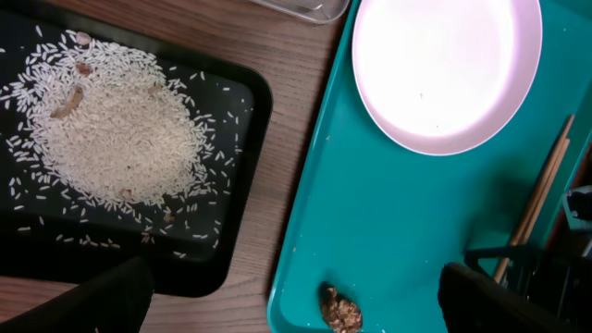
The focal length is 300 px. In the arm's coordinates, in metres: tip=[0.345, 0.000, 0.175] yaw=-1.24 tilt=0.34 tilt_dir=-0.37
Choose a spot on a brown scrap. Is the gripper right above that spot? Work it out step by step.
Brown scrap: pixel (60, 114)
Going straight down, the gripper lands at: (254, 172)
Error right in the picture: about -0.143 m
Error up in the picture: about 0.045 m
Picture right, in the arm's axes = (cos(yaw), sin(yaw)) = (cos(-1.24), sin(-1.24)) = (0.325, -0.946)
Picture up, in the arm's axes = (-sin(yaw), cos(yaw)) = (0.946, 0.325)
Move = error right * picture right + error up * picture up = -0.143 * (0.325, -0.946) + 0.045 * (0.946, 0.325) = (-0.004, 0.150) m
Target = tip + move = (0.345, 0.000) + (-0.004, 0.150) = (0.341, 0.150) m
Distance to move = sqrt((-0.004)^2 + 0.150^2) = 0.150 m
Lined up (within 0.02 m)? 0.150 >= 0.02, so no
